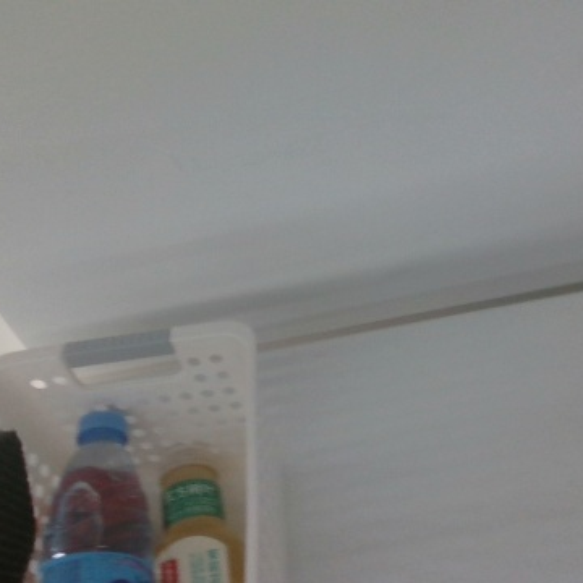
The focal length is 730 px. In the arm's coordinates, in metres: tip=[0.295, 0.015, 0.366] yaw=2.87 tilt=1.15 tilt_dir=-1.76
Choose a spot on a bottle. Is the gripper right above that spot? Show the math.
Bottle: at (99, 527)
Where the gripper would land: below the picture
Error right in the picture ≈ -0.164 m
Error up in the picture ≈ 0.134 m
Picture right, in the arm's axes = (cos(yaw), sin(yaw)) = (cos(2.87), sin(2.87)) = (-0.963, 0.268)
Picture up, in the arm's axes = (-sin(yaw), cos(yaw)) = (-0.268, -0.963)
Move = error right × picture right + error up × picture up = -0.164 × (-0.963, 0.268) + 0.134 × (-0.268, -0.963) = (0.122, -0.173) m
Target = tip + move = (0.295, 0.015) + (0.122, -0.173) = (0.417, -0.158) m
Distance to move = √(0.122² + (-0.173)²) = 0.212 m
Lined up (within 0.02 m)? 0.212 ≥ 0.02, so no
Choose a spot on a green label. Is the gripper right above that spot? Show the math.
Green label: at (193, 499)
Where the gripper would land: below the picture
Error right in the picture ≈ -0.130 m
Error up in the picture ≈ 0.178 m
Picture right, in the arm's axes = (cos(yaw), sin(yaw)) = (cos(2.87), sin(2.87)) = (-0.963, 0.268)
Picture up, in the arm's axes = (-sin(yaw), cos(yaw)) = (-0.268, -0.963)
Move = error right × picture right + error up × picture up = -0.130 × (-0.963, 0.268) + 0.178 × (-0.268, -0.963) = (0.077, -0.206) m
Target = tip + move = (0.295, 0.015) + (0.077, -0.206) = (0.372, -0.191) m
Distance to move = √(0.077² + (-0.206)²) = 0.220 m
Lined up (within 0.02 m)? 0.220 ≥ 0.02, so no
